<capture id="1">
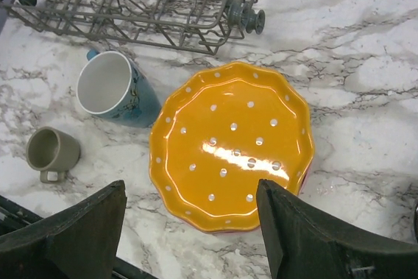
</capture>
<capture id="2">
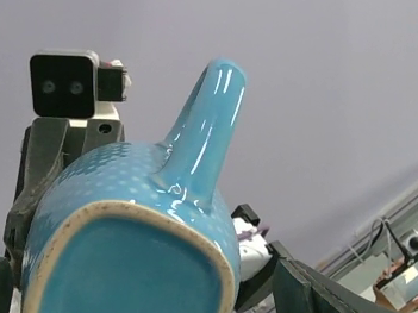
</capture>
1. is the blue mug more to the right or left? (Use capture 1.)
left
